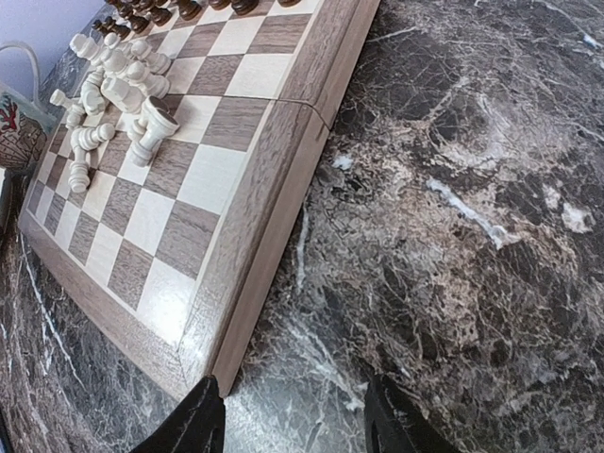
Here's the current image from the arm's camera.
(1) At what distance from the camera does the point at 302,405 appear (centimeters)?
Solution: 12.7 centimeters
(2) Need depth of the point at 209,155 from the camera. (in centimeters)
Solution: 14.7 centimeters
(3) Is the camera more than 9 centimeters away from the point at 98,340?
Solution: Yes
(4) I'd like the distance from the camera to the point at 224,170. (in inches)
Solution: 5.6 inches
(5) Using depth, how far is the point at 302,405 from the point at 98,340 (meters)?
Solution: 0.152 meters
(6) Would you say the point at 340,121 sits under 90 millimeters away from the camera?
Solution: No
